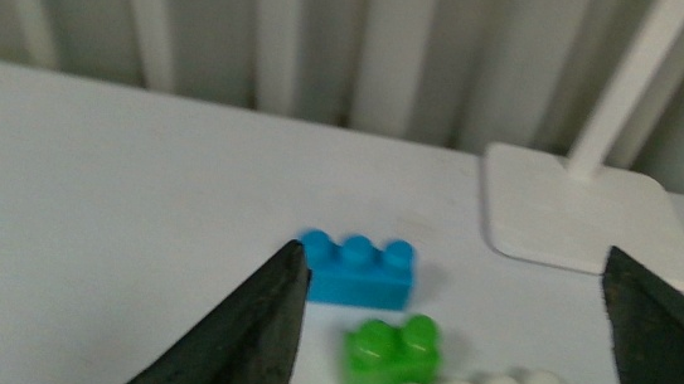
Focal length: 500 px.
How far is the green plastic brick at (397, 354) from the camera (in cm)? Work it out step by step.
Real size: about 6.3 cm
Edge pixels: (343, 360), (438, 350)
Size in pixels = sqrt((438 - 343)^2 + (360 - 350)^2) = 96 px
Depth = focal length * real size / size in pixels = 500 * 6.3 / 96 = 32.8 cm
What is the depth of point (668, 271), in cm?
50.9
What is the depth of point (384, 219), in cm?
50.7
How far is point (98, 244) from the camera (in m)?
0.413
